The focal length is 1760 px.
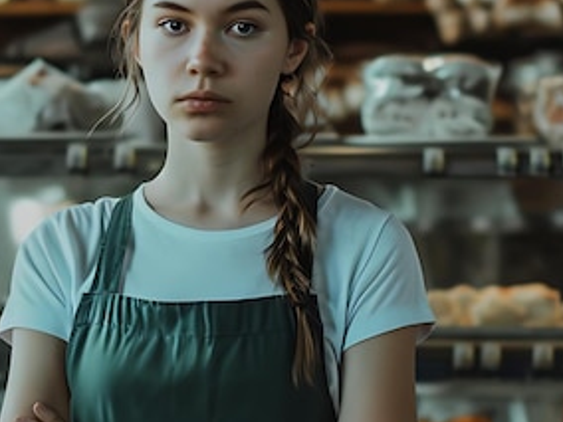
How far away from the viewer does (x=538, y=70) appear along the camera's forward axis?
16.5ft

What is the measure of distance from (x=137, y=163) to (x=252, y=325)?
130cm

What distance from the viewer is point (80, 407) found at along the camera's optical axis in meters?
1.75

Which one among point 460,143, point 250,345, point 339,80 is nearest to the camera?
point 250,345

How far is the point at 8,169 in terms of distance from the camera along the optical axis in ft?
10.1

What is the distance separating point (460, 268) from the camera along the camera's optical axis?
3235 millimetres

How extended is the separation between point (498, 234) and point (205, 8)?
64.1 inches

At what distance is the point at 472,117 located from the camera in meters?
3.19

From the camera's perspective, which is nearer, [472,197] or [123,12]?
[123,12]

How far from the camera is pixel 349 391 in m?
1.71

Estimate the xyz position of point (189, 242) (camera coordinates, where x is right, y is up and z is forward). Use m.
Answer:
(-0.09, -0.03, 1.76)

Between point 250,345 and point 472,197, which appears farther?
point 472,197

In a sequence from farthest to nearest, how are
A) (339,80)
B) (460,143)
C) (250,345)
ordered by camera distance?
(339,80) > (460,143) > (250,345)

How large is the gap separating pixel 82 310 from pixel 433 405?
1559 mm

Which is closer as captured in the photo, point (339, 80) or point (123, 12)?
point (123, 12)

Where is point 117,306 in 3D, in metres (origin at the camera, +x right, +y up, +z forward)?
(-0.16, -0.09, 1.74)

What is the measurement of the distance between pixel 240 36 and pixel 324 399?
14.4 inches

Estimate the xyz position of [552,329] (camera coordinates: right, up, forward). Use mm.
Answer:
(460, -202, 2985)

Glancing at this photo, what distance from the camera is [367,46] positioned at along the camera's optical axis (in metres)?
5.45

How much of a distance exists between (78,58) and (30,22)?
0.51 metres

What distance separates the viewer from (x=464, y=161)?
2970mm

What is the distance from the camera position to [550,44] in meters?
5.38

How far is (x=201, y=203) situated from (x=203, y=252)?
2.2 inches
